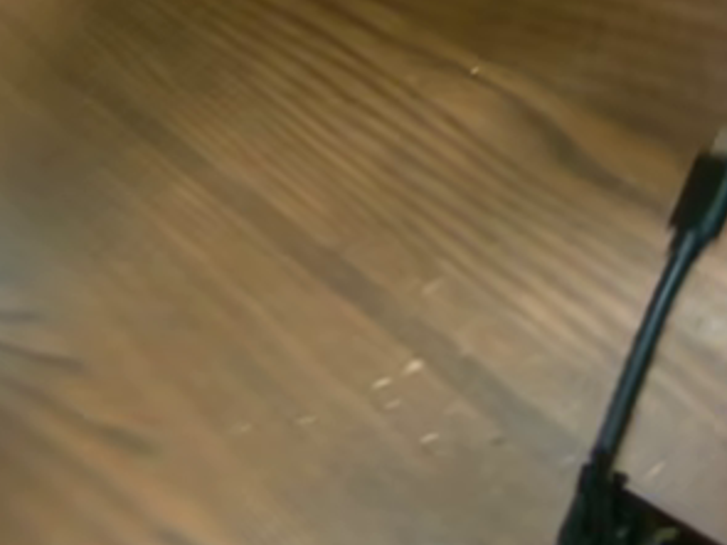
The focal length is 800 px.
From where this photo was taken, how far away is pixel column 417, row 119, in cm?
24.4
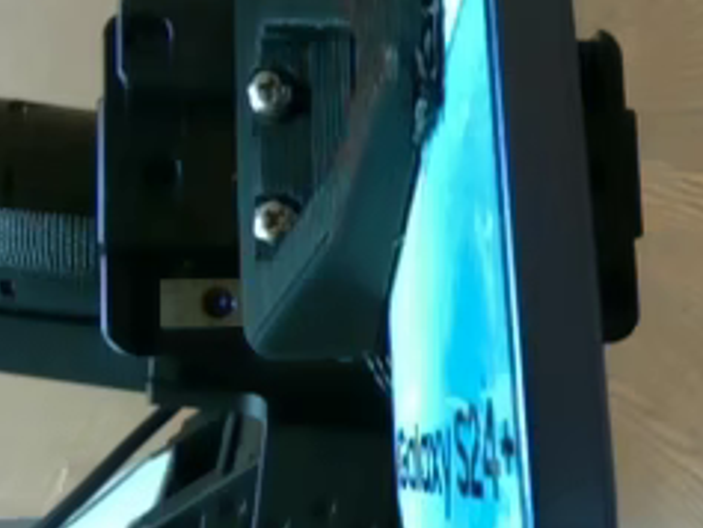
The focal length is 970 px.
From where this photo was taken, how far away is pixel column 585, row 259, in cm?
7.7
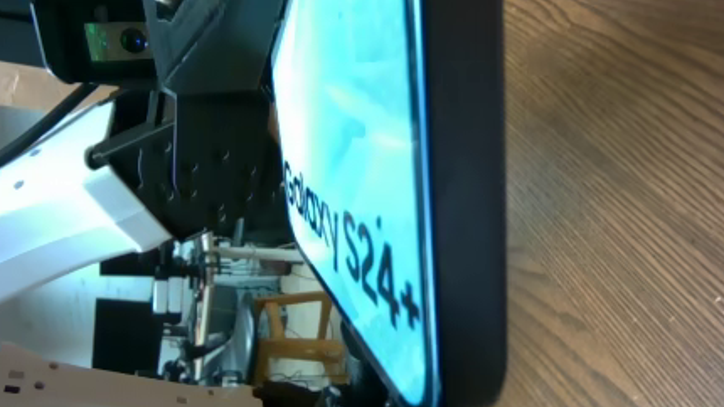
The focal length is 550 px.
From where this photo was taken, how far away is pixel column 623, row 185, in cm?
30.4
